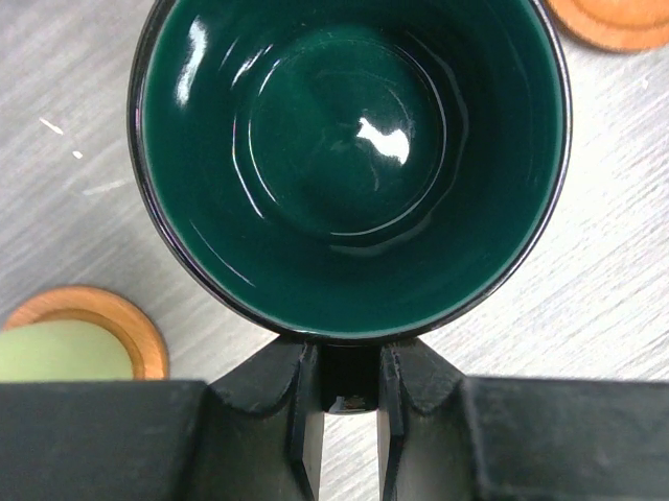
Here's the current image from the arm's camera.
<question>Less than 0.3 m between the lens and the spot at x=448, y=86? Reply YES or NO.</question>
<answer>YES</answer>
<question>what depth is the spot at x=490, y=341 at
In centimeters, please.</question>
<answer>It's about 25.7 cm away.</answer>
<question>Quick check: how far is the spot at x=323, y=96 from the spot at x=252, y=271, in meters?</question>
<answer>About 0.061 m.</answer>
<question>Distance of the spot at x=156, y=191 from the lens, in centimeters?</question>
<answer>9.3 cm.</answer>
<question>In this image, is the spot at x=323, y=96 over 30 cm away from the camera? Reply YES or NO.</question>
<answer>NO</answer>
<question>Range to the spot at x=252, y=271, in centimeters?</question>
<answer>11.2 cm or so.</answer>
